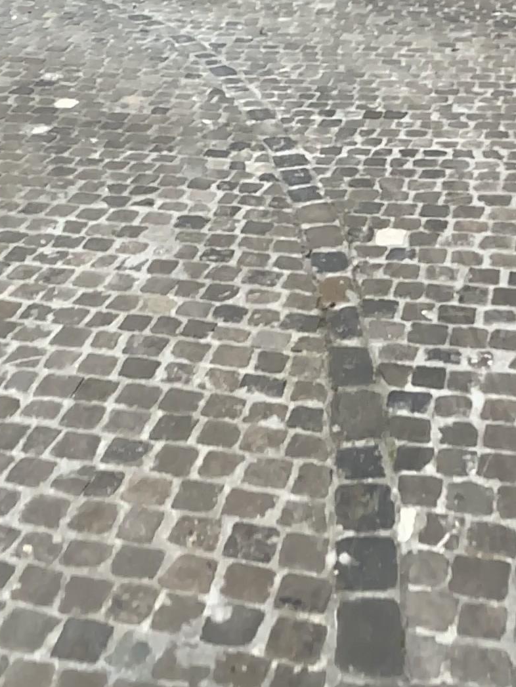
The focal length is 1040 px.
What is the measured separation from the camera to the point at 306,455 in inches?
91.5

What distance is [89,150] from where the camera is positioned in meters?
3.90

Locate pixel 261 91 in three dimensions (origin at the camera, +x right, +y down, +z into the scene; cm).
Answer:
(2, -108, 439)

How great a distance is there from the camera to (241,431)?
241 centimetres

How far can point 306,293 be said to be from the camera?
115 inches

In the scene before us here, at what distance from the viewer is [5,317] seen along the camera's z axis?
2879 millimetres

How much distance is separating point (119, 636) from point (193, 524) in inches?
12.0

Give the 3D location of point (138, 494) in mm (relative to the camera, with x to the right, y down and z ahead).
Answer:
(-248, 314, 2238)

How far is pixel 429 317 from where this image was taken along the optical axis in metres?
2.77

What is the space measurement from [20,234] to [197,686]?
1.87 meters

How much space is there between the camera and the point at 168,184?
11.8ft

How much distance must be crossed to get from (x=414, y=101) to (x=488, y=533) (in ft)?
8.38

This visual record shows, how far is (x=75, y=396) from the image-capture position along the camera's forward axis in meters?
2.55

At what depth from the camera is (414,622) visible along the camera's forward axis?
75.0 inches

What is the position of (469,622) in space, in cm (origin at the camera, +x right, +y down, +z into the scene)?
(37, 49, 189)
